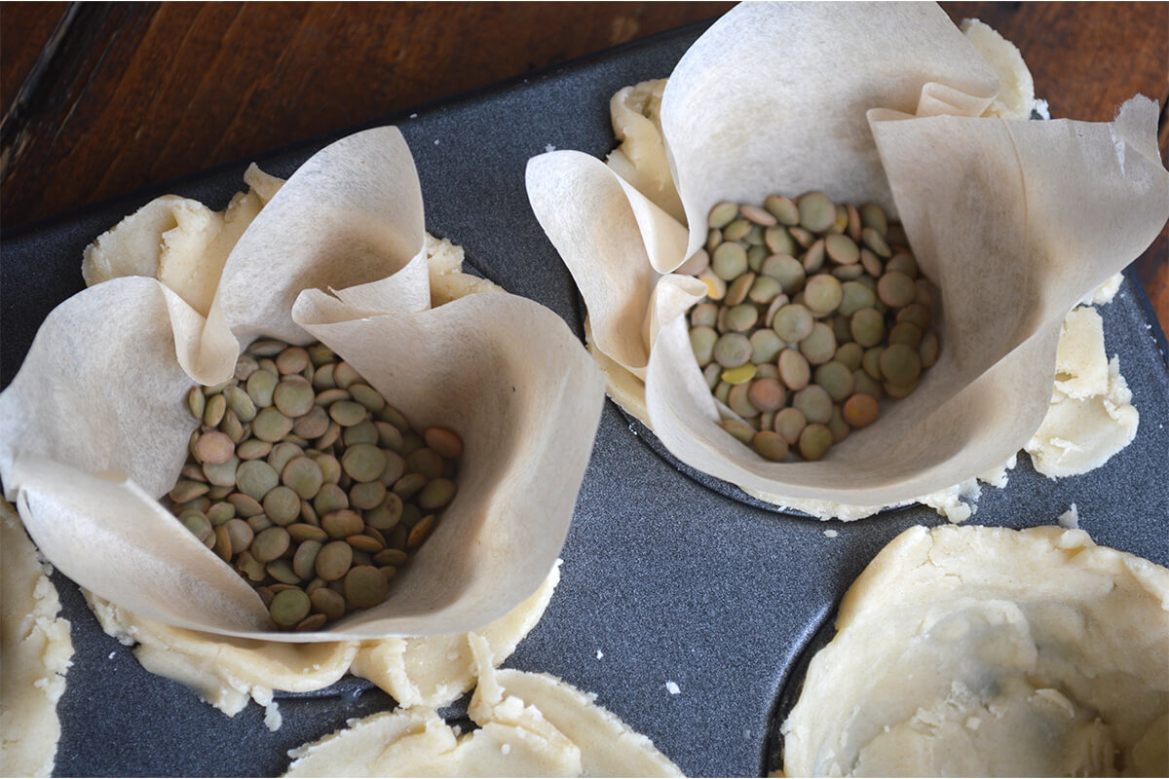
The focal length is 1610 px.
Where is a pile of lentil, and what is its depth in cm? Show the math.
Location: (310, 482)
Edges: (218, 385), (394, 574)
Span in pixels = √((394 - 218)² + (574 - 385)²) = 258 px
Actual span ≈ 4.0 cm
Distance from the camera = focal length × actual span / span in pixels = 1610 × 4.0 / 258 = 25.0 cm
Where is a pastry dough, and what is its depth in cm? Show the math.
Location: (280, 665)
Edges: (186, 203), (335, 679)
Span in pixels = √((335 - 186)² + (679 - 203)²) = 499 px
Actual span ≈ 7.5 cm
Distance from the camera = focal length × actual span / span in pixels = 1610 × 7.5 / 499 = 24.2 cm
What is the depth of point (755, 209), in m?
0.273
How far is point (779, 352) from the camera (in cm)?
26.8
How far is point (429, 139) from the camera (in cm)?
26.7
